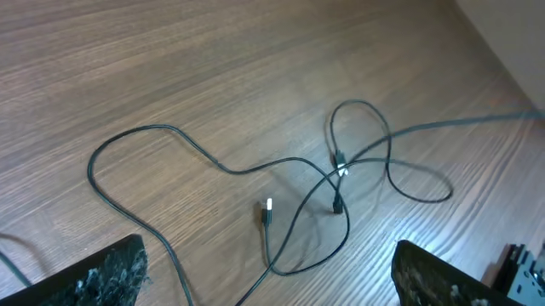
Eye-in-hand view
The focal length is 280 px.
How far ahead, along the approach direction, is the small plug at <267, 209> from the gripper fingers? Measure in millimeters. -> Approximately 197 millimeters.
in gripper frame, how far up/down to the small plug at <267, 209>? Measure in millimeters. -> Down: 133 millimeters.
